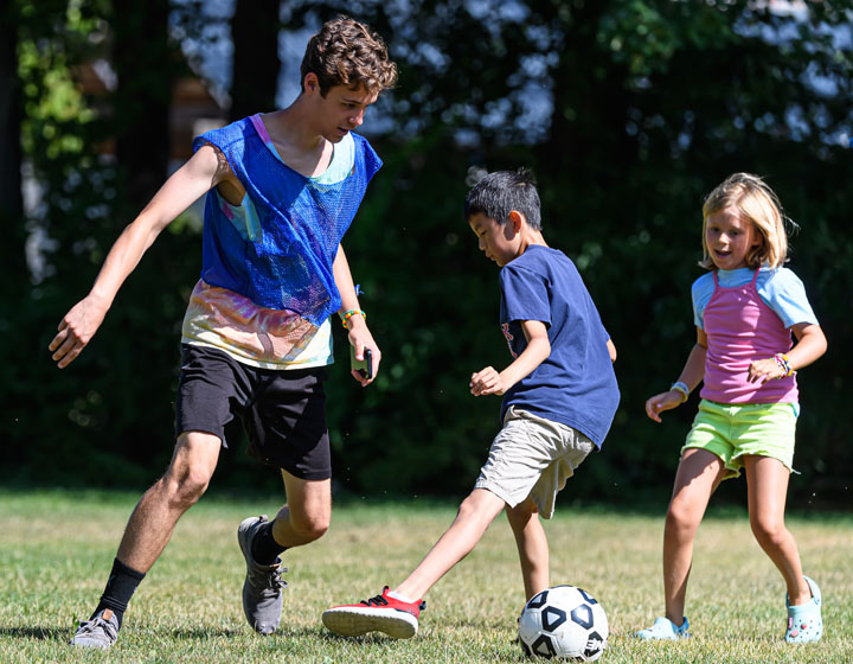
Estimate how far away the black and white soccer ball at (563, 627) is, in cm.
836.7
